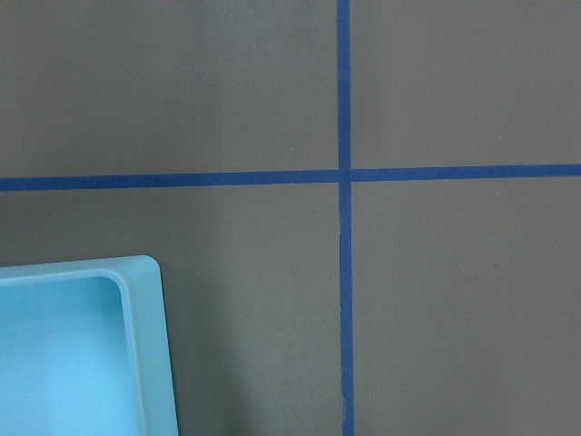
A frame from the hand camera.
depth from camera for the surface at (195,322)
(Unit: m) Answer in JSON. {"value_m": 0.338}
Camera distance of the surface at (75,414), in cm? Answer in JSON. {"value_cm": 33.2}
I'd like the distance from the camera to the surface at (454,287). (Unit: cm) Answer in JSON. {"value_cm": 34.8}
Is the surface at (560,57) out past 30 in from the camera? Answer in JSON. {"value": false}
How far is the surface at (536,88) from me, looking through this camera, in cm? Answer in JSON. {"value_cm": 33.8}
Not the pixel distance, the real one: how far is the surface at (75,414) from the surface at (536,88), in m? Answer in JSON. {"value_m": 0.453}
